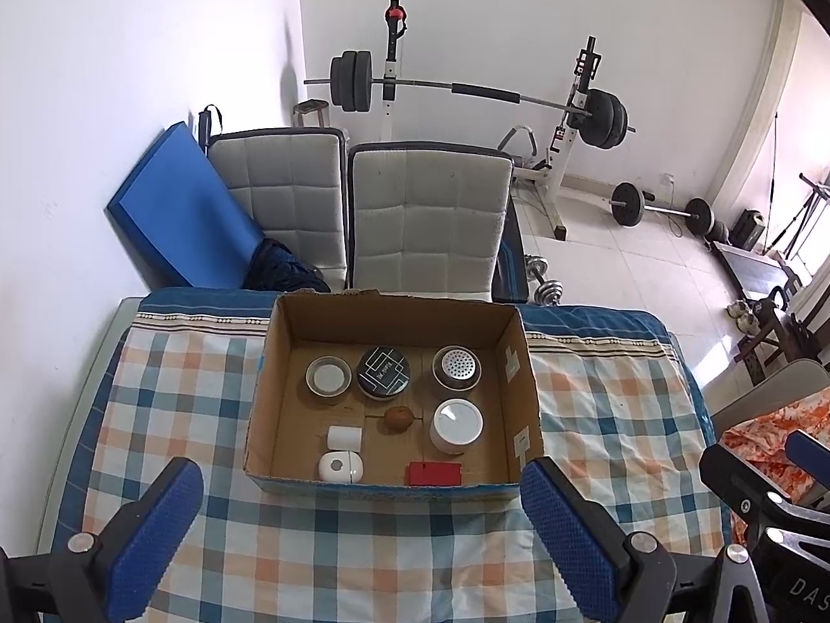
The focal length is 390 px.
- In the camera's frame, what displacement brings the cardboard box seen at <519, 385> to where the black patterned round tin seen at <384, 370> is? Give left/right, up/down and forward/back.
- 17.8 cm to the left / 1.8 cm up / 5.8 cm forward.
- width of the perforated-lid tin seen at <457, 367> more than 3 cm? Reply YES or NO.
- YES.
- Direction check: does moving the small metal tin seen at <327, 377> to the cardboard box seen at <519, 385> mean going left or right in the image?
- Right.
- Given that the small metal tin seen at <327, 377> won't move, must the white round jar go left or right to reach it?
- Left.
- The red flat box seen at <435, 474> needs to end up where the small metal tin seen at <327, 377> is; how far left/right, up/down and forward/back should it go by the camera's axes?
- 14.2 cm to the left / 12.1 cm up / 6.5 cm forward.
